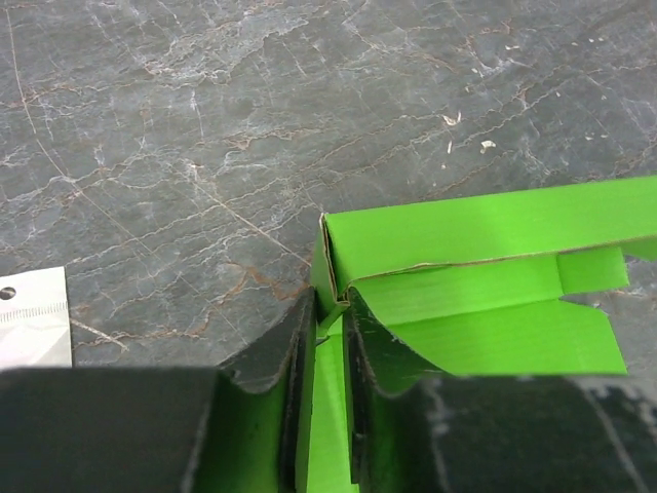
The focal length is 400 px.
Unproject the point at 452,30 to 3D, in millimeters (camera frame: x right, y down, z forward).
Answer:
(73, -136, 250)

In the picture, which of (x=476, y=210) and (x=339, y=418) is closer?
(x=476, y=210)

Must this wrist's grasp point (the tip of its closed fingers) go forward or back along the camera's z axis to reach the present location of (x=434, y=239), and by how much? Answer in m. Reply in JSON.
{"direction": "back", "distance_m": 0.040}

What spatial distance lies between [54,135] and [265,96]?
4.24 inches

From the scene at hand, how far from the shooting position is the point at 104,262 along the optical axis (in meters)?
0.18

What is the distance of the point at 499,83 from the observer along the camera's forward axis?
240 millimetres

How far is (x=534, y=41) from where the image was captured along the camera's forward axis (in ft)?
0.83

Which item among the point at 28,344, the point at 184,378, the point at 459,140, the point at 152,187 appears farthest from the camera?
the point at 459,140

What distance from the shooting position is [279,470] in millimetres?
68

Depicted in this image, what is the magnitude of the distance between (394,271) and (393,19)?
8.10 inches

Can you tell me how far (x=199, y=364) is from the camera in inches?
6.85

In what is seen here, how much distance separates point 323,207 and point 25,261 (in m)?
0.14

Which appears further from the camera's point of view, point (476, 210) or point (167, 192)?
point (167, 192)

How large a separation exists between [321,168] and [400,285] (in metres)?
0.07

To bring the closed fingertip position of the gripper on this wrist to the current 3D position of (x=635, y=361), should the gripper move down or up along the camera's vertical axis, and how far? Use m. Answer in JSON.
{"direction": "down", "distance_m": 0.036}

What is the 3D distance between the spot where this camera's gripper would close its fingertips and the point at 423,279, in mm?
56

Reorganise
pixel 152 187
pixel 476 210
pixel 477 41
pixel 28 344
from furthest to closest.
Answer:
pixel 477 41, pixel 152 187, pixel 28 344, pixel 476 210

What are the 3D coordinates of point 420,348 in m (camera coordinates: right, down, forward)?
(0.038, 0.044, 0.177)

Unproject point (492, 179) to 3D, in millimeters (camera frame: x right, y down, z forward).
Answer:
(86, -37, 219)

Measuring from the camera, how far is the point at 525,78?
9.61 inches

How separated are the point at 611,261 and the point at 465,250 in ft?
0.37

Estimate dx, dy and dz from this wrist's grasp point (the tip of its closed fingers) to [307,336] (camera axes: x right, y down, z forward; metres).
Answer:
(-0.005, 0.004, -0.043)

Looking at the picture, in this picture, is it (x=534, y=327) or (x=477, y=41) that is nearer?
(x=534, y=327)

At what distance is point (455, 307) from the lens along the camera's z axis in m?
0.18

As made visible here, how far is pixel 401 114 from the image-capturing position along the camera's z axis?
0.741 feet

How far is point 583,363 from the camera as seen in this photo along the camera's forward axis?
0.18m

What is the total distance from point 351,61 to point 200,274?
5.85 inches
